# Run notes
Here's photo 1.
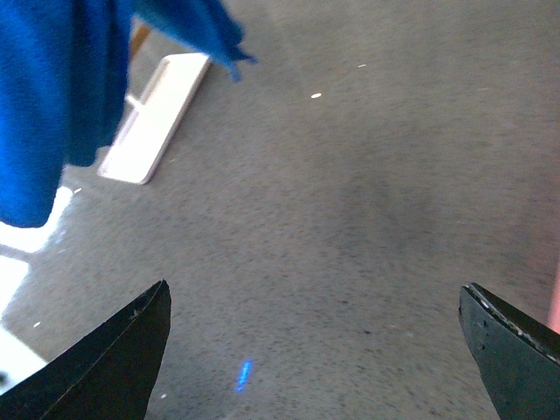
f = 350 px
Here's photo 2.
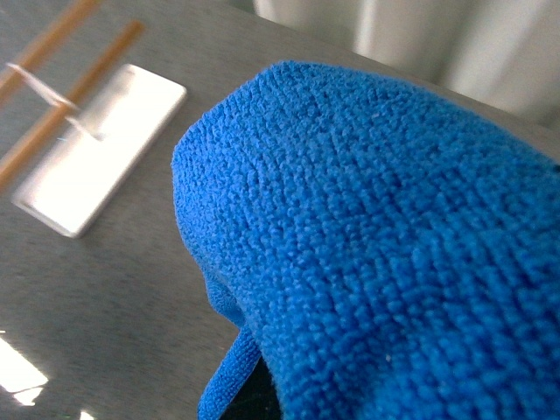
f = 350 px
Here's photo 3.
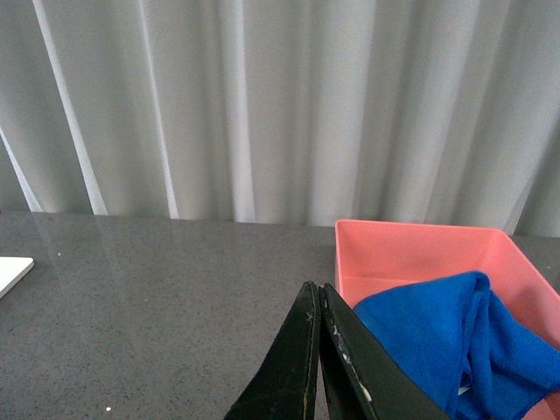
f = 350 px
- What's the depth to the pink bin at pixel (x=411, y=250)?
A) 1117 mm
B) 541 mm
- B
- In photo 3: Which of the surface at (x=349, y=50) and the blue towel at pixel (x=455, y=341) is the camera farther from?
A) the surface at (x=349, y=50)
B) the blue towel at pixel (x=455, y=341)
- A
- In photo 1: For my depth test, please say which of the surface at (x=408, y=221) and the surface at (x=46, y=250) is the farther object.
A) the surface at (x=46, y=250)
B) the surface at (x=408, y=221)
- A
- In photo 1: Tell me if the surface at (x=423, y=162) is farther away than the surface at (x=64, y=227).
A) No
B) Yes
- A
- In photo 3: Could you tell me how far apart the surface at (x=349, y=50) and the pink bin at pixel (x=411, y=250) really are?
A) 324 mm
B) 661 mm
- A
